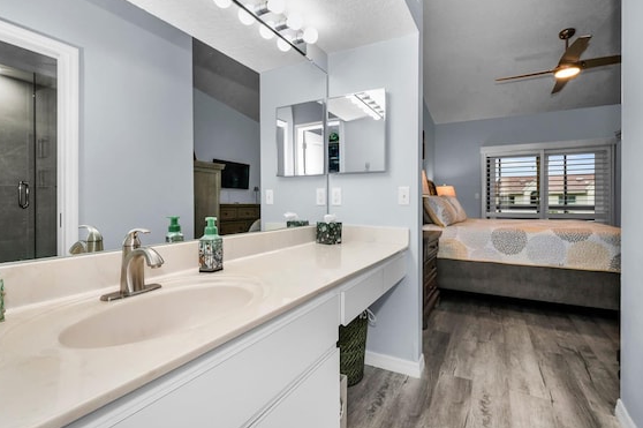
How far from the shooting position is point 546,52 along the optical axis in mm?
3946

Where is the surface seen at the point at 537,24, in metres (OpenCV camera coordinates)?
(2.44, -2.12, 3.51)

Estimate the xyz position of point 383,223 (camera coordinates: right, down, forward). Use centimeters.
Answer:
(36, 6, 185)

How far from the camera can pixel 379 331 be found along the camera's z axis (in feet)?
6.30

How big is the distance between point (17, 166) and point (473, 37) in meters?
4.50

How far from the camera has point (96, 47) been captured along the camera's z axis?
2.94 feet

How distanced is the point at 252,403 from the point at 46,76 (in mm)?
878

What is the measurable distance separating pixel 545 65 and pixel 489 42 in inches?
39.6

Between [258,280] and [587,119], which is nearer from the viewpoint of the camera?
[258,280]

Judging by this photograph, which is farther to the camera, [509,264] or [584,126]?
[584,126]

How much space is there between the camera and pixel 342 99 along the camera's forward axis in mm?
1944

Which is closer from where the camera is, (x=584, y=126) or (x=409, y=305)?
(x=409, y=305)

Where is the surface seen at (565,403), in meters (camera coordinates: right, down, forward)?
(1.22, 0.95, 1.52)

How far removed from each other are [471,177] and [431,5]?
138 inches

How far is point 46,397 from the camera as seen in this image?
410 mm

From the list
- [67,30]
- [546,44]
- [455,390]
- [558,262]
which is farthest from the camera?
[546,44]

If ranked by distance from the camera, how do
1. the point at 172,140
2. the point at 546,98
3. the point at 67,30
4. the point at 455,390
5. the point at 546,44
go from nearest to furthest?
the point at 67,30 < the point at 172,140 < the point at 455,390 < the point at 546,44 < the point at 546,98

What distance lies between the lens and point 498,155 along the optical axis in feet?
19.2

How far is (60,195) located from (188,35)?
0.73m

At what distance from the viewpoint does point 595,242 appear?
2556mm

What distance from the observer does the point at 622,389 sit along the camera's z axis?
139 cm

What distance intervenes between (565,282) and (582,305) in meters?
0.22

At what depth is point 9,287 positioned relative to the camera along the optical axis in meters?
0.74
